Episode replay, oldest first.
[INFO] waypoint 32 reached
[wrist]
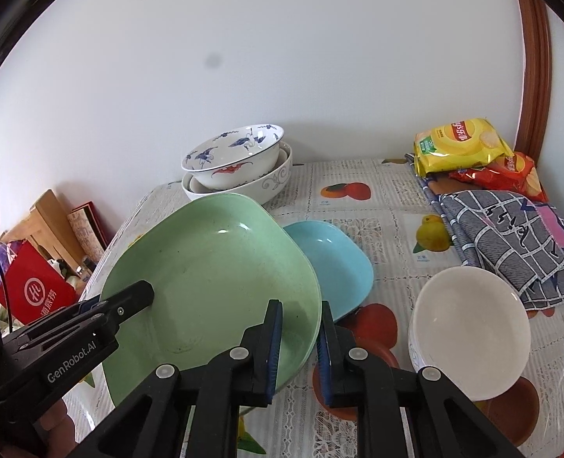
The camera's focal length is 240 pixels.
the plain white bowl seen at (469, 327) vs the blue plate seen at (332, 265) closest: The plain white bowl
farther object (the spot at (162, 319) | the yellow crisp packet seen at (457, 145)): The yellow crisp packet seen at (457, 145)
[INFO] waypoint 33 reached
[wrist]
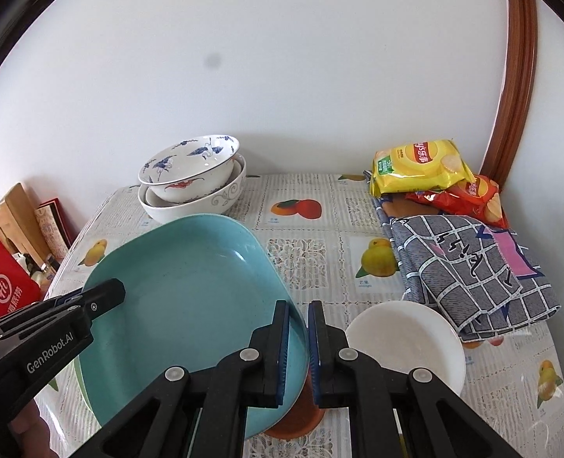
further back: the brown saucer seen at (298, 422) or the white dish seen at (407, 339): The white dish
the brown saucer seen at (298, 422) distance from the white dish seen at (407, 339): 13.1 cm
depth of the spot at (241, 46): 34.1 cm
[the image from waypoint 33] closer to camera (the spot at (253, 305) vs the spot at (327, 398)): The spot at (327, 398)
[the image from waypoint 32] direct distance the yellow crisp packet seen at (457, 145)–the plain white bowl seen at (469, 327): 29.6 cm
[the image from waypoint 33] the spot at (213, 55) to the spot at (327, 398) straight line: 49.7 cm
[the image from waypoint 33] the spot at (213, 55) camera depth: 35.0 cm
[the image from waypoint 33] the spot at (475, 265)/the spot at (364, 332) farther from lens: The spot at (475, 265)
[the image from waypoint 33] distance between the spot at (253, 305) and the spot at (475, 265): 30.6 cm
